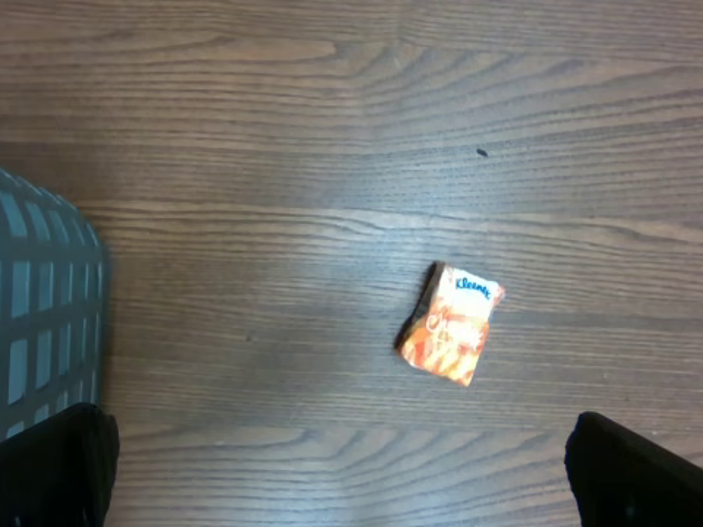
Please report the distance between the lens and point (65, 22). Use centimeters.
Roughly 33.6 cm.
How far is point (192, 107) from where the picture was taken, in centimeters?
Around 34.3 cm.
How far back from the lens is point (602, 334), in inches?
Its depth is about 14.4 in.
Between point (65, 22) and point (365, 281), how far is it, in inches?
11.3 in or so.
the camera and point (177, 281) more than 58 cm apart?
No
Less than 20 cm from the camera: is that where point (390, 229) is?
No
